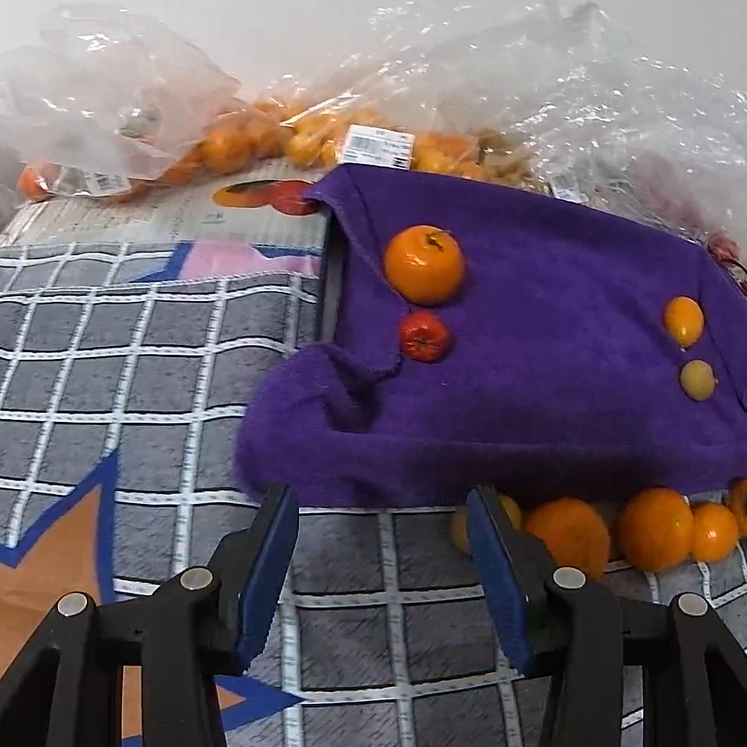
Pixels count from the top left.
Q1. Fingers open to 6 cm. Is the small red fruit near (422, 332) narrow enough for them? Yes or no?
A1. yes

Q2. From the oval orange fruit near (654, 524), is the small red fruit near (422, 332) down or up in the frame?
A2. up

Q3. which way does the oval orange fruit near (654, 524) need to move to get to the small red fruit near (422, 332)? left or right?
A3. left

